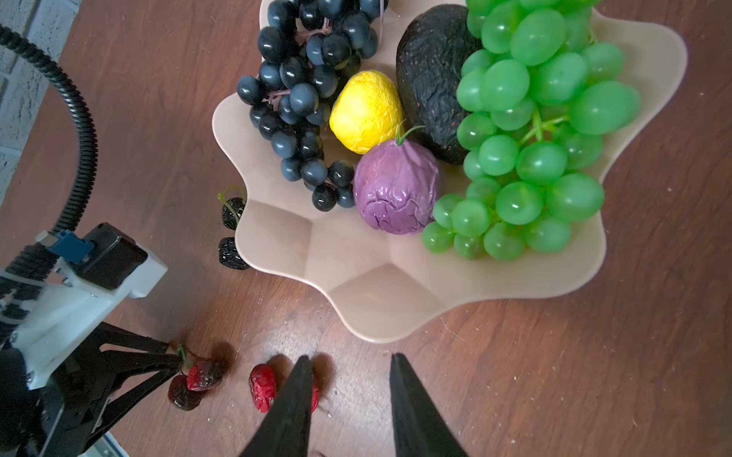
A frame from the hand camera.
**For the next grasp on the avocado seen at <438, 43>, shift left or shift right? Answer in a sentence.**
To reach the avocado seen at <438, 43>, the hand has to go right.

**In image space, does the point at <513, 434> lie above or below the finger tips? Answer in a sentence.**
The point at <513, 434> appears below the finger tips in the 2D image.

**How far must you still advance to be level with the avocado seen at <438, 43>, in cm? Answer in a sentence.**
Moving straight along its axis, the tool tip reaches the level of the avocado seen at <438, 43> after 11.2 centimeters.

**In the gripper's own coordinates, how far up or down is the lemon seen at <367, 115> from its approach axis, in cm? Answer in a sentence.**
The gripper's vertical error to the lemon seen at <367, 115>, expressed in its own frame, is 7.1 centimeters up.

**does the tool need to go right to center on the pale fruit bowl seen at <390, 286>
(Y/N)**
Y

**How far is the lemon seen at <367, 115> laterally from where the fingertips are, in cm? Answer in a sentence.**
Relative to the jaws, the side-to-side position of the lemon seen at <367, 115> is 1.2 centimeters right.

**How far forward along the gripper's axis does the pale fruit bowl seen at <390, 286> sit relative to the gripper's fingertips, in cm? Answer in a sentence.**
Measured along the approach axis, the fingertips are short of the pale fruit bowl seen at <390, 286> by 6.2 centimeters.

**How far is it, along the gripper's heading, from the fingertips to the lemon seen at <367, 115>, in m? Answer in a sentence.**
Projected onto the approach axis, the distance from the fingertips to the lemon seen at <367, 115> comes to 0.119 meters.

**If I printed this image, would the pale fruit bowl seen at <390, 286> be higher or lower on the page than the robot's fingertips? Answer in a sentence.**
In the image, the pale fruit bowl seen at <390, 286> appears higher than the robot's fingertips.

